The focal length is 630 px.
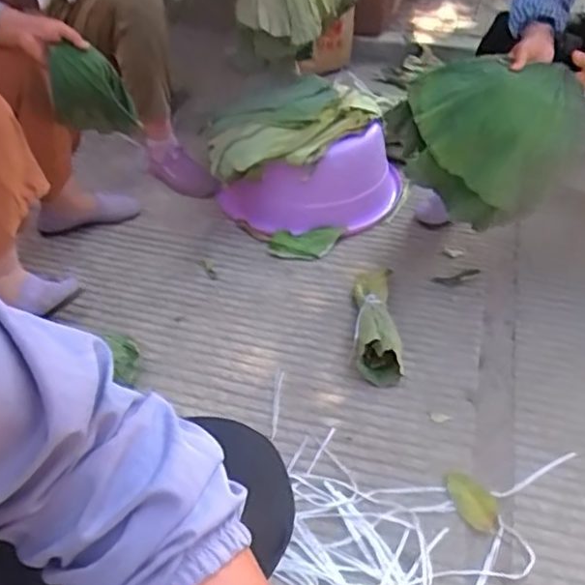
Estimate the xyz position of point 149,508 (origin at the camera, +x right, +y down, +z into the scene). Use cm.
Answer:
(-7.6, 11.5, 33.6)

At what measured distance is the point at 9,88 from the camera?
1.176 meters

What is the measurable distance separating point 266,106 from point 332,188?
245 mm

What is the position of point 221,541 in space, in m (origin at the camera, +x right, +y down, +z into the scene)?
(-0.039, 0.138, 0.351)

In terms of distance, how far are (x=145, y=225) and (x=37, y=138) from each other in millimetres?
314

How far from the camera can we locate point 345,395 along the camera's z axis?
1.101m

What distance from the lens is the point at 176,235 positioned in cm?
143.5

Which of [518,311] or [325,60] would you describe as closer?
[518,311]

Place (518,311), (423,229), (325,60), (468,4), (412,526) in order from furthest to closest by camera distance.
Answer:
(468,4)
(325,60)
(423,229)
(518,311)
(412,526)

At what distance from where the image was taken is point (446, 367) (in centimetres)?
113.9

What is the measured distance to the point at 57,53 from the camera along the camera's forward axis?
3.739 ft

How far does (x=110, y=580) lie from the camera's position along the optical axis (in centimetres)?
33.0

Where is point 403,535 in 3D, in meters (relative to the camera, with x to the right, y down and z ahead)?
(0.158, 0.345, 0.899)

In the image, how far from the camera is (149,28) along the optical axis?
134.1cm

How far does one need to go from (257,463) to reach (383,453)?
0.581 meters

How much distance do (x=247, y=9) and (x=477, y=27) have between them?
0.917m

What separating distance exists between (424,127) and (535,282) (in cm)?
47.9

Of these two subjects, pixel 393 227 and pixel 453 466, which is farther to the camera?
pixel 393 227

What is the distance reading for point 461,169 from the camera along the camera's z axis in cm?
103.0

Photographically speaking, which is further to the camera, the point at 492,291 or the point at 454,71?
the point at 492,291

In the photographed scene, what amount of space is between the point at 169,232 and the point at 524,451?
0.873 metres

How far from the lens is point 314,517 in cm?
92.3

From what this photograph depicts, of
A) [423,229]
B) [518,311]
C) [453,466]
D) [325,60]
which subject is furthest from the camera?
[325,60]
